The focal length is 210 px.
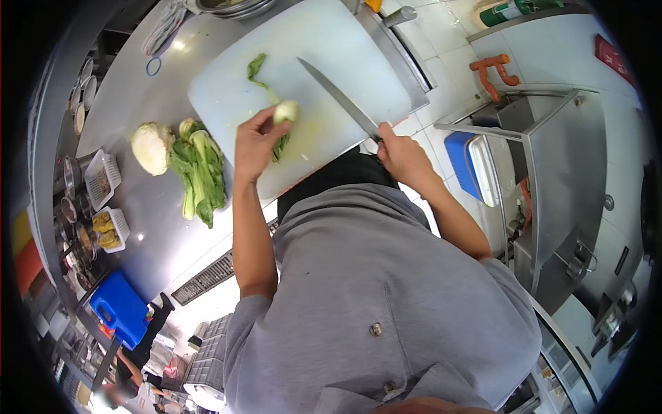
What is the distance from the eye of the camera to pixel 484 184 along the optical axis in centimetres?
101.3

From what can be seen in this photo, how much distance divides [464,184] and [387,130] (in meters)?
1.281

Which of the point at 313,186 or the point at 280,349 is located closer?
the point at 280,349

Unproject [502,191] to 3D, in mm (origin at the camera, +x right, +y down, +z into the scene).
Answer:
(1069, -136, 1032)

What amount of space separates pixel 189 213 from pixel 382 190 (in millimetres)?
453

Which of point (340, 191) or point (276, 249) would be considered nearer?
point (340, 191)

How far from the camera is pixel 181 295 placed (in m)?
1.760

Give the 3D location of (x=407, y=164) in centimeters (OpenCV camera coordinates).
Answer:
(11.6, -7.6, 31.8)

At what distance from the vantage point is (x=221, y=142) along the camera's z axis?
39.4cm

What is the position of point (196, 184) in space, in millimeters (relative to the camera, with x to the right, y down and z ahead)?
(-305, -61, 392)

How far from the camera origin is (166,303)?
1723 millimetres

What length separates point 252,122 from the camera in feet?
0.969

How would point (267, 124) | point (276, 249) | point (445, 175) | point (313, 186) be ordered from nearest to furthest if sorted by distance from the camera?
point (267, 124), point (276, 249), point (313, 186), point (445, 175)

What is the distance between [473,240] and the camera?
0.329 m

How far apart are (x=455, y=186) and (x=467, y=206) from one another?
270mm

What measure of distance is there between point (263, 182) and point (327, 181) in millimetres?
191

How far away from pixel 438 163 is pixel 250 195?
1.366 meters

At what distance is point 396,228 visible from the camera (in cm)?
27.4

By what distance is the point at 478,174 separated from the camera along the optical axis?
1010 millimetres

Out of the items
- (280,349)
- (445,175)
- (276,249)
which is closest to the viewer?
(280,349)

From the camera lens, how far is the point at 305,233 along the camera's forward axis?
341 millimetres

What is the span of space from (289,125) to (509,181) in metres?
1.359
